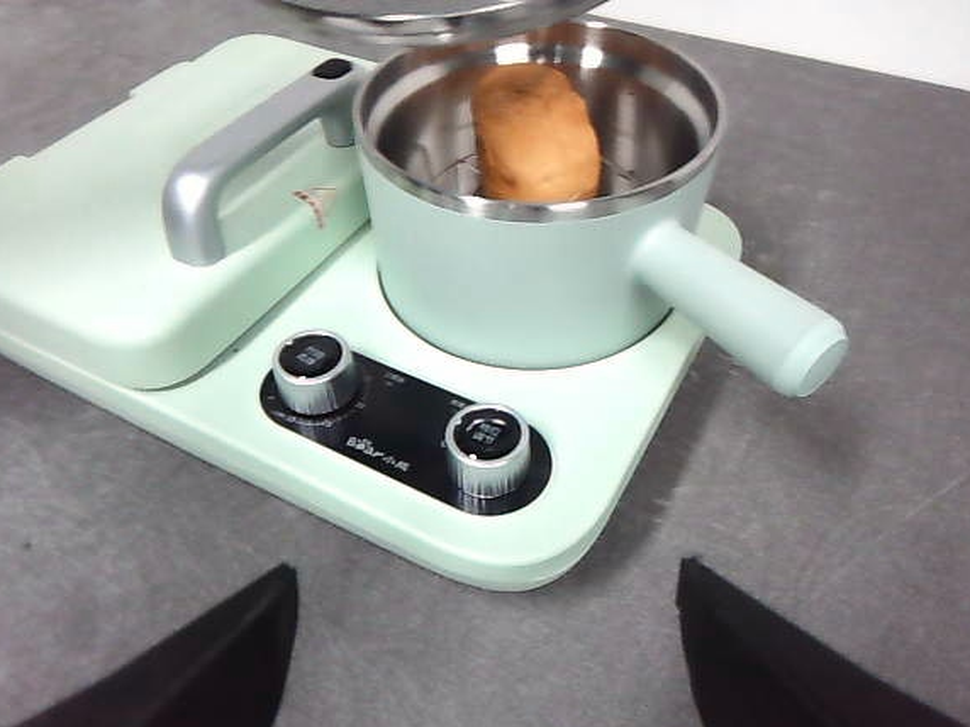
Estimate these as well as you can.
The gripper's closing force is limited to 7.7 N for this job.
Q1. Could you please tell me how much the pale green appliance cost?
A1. I'm sorry, but the price can't be told from the photo.

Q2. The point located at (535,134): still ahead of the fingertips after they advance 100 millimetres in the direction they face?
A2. yes

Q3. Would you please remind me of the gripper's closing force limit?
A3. The closing force limit is 7.7 N.

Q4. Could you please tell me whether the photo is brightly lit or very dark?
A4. Brightly lit

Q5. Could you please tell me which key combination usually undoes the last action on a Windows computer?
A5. Ctrl + Z

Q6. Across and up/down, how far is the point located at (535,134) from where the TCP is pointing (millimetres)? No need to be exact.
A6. right by 21 millimetres / up by 61 millimetres

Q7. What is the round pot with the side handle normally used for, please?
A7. Cooking or heating food

